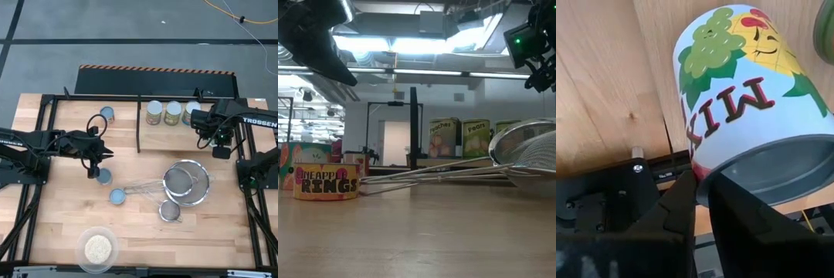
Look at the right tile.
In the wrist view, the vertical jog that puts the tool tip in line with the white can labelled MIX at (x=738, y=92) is 3.8 centimetres up.
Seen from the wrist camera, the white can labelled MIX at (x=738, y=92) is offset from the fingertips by 1.4 centimetres to the right.
